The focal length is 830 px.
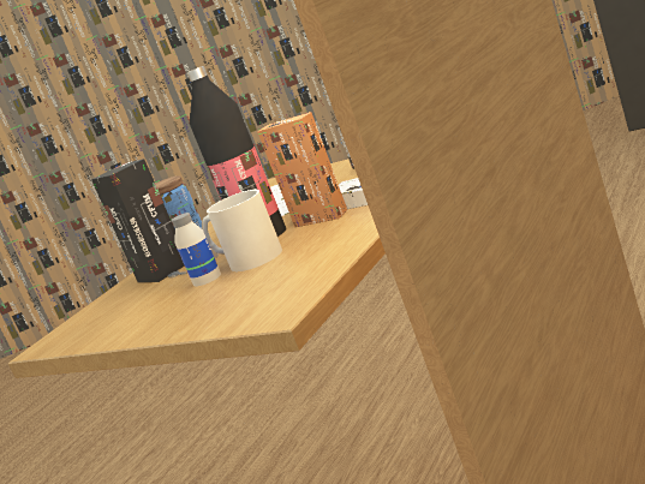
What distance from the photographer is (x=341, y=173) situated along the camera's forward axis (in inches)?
67.11

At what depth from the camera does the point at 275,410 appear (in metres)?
2.527

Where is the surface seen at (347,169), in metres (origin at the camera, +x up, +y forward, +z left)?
(0.148, 1.716, -0.051)

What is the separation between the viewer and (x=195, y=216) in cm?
155.0

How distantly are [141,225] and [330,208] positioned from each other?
0.325 meters

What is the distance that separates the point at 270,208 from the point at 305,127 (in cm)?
15.6

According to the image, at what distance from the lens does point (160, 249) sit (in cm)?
142.7

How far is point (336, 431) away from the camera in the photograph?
2280 millimetres

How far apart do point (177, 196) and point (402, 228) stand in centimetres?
73.5

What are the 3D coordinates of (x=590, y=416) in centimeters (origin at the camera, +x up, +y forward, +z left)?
(-26.9, 131.4, -41.2)

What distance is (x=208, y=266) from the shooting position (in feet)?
4.288

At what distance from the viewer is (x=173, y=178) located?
1.552 metres

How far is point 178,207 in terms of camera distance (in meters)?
1.524

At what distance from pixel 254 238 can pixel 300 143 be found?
0.186m

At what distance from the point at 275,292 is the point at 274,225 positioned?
0.933ft

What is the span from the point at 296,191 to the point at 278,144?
3.36 inches

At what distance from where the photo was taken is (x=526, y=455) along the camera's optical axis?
107.0 centimetres

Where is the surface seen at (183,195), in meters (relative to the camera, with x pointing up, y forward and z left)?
(0.087, 1.531, 0.259)
